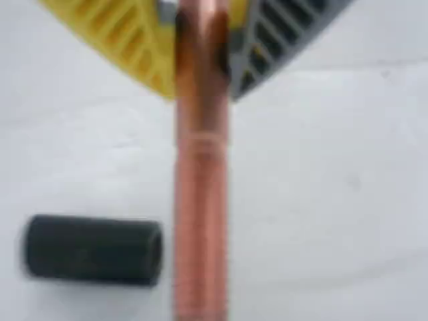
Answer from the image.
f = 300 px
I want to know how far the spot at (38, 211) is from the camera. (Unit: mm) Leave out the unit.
187
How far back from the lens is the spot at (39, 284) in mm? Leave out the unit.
194
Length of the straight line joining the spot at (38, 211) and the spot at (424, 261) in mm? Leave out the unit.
251
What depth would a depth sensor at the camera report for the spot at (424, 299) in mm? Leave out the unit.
205
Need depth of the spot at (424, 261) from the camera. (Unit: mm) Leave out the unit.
201
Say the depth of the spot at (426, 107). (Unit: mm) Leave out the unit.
184
